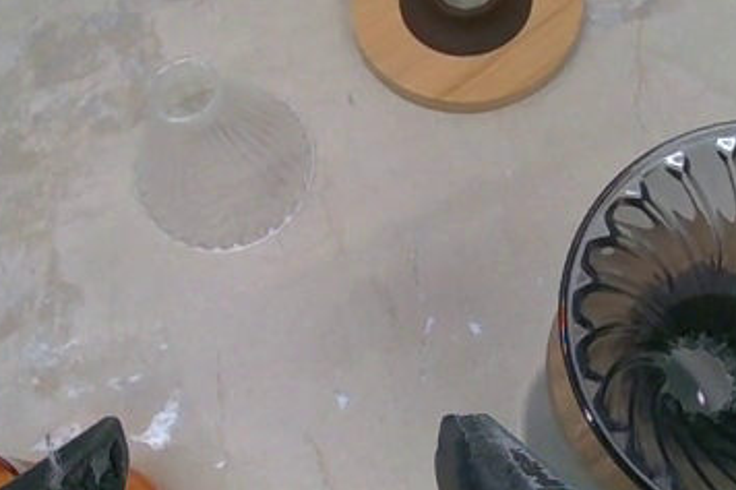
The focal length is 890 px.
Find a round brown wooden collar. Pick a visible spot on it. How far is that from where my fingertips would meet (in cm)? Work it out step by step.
Where the fingertips would meet: at (299, 436), depth ≈ 14.8 cm
Round brown wooden collar: at (470, 58), depth ≈ 45.2 cm
Ahead = object depth - fingertip depth = 45.2 - 14.8 = 30.4 cm
Right of the fingertips ≈ 7.1 cm
Down from the fingertips ≈ -14.0 cm
Straight-line distance = sqrt(ahead^2 + right^2 + down^2) = sqrt(30.4^2 + 7.1^2 + (-14.0)^2) = 34.2 cm
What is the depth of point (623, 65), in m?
0.455
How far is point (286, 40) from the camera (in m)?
0.478
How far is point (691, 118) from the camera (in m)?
0.444
